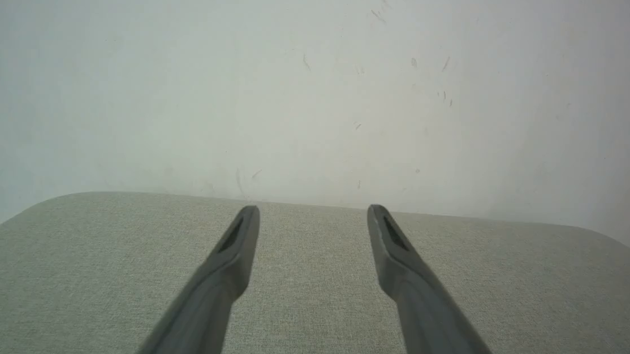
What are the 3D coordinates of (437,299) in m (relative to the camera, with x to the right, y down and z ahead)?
(0.028, 0.028, 0.062)

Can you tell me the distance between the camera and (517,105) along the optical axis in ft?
1.842

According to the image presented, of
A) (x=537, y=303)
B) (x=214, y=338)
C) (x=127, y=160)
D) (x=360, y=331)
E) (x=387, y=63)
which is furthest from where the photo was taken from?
(x=127, y=160)

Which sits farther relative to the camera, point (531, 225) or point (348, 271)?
point (531, 225)

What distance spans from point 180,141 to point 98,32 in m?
0.227

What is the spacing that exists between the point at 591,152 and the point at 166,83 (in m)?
0.947

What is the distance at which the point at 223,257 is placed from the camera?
0.252 ft

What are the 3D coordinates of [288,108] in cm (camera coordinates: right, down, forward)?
(-5.3, -13.4, 54.8)

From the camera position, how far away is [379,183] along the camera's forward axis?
63.2 centimetres

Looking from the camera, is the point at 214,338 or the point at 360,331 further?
the point at 360,331

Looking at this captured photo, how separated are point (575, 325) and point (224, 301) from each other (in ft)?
1.236

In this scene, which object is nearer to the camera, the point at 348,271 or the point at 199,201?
the point at 348,271

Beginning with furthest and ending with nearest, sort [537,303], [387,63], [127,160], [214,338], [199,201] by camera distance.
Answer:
[127,160] → [387,63] → [199,201] → [537,303] → [214,338]

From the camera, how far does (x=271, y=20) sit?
477 mm

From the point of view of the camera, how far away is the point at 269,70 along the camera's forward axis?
514 millimetres

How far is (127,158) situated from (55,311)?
0.413m

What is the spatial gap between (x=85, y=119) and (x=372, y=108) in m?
0.566

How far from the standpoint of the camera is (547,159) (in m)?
0.621

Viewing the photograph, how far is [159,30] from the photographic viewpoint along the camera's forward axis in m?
0.476

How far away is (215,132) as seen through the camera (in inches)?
22.21

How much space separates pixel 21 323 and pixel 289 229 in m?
0.270

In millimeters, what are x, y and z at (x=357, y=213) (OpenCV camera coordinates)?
(67, 59, 450)

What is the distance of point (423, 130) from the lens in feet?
1.900
